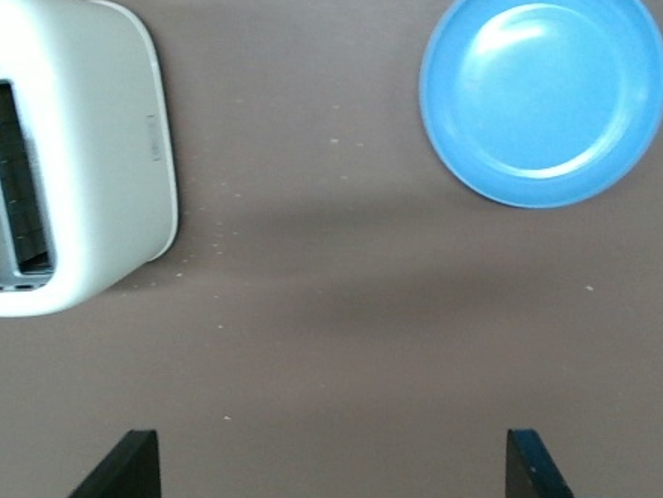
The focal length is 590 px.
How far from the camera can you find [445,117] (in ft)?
1.616

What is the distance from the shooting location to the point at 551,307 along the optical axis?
0.541 m

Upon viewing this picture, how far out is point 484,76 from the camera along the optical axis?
483mm

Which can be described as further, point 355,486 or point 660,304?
point 355,486

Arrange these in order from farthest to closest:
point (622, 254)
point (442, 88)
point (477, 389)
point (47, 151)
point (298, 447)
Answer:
point (298, 447) → point (477, 389) → point (622, 254) → point (442, 88) → point (47, 151)

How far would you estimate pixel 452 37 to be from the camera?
0.471 metres

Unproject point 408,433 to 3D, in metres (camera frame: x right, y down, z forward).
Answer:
(0.078, 0.185, 0.597)

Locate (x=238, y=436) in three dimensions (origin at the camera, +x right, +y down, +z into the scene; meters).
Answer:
(-0.094, 0.193, 0.623)

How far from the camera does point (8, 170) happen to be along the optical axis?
40.7 cm

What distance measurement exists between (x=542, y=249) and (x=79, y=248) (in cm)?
38.1

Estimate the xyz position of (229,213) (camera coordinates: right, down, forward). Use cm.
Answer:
(-9.4, -3.4, 55.5)

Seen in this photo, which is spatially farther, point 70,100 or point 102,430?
point 102,430

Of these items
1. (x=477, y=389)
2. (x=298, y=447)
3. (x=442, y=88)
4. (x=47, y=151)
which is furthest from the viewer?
(x=298, y=447)

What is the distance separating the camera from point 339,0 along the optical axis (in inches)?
19.25

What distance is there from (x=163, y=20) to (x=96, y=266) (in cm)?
23.0

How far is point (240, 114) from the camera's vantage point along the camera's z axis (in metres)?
0.527

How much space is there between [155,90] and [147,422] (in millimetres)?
342

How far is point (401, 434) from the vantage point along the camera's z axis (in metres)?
0.599

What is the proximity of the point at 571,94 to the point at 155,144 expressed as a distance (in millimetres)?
353

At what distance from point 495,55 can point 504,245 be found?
0.554 feet

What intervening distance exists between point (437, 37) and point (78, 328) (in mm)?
447

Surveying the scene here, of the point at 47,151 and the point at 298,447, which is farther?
the point at 298,447

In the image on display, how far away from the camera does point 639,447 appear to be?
0.570 meters
